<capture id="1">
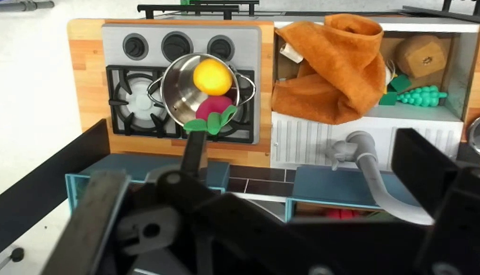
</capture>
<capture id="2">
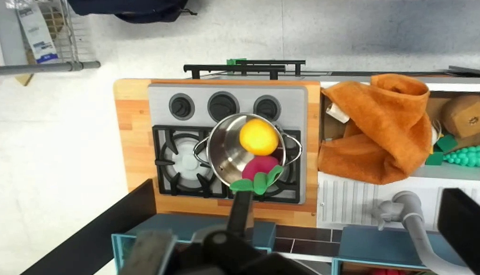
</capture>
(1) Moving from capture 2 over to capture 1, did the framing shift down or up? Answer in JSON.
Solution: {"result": "down"}
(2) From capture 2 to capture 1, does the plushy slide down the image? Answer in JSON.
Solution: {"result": "no"}
